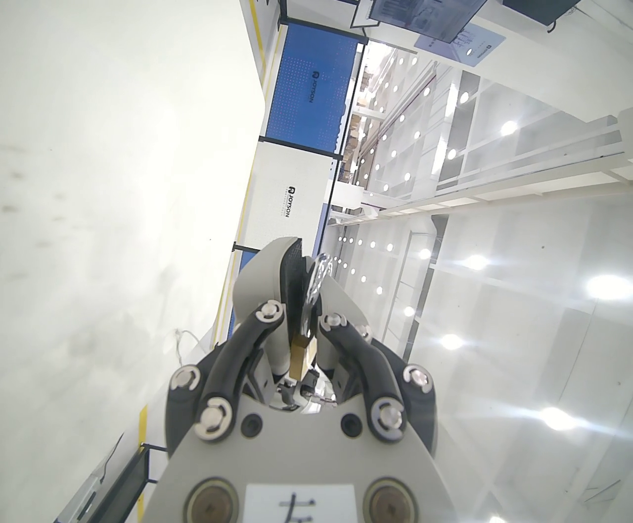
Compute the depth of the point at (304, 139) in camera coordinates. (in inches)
about 114.4 inches

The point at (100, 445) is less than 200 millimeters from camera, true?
nope

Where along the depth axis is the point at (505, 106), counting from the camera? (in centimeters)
about 517.3 centimeters

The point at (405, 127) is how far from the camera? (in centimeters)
about 753.3 centimeters

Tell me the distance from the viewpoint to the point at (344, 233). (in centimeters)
about 940.5 centimeters

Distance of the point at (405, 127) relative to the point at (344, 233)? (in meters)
about 4.115 meters

